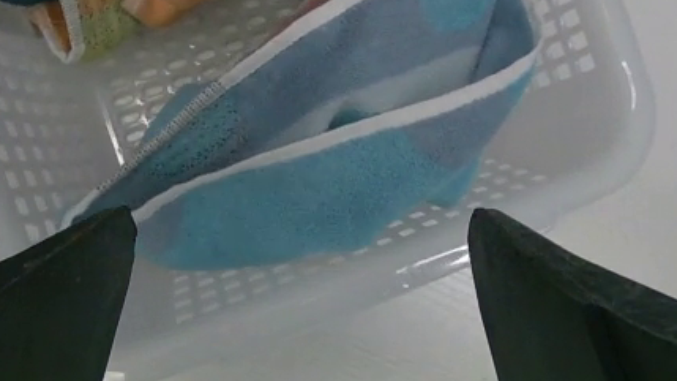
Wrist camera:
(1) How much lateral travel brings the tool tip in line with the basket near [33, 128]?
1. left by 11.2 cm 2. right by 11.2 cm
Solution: 1
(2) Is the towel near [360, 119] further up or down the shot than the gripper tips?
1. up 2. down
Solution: 1
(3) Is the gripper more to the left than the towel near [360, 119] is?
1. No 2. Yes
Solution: 2
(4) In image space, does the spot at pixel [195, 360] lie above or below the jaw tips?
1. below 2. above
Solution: 1
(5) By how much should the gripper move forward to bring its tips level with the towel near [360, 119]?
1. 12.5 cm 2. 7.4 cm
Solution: 2
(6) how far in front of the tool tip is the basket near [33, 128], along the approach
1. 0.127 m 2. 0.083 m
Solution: 2
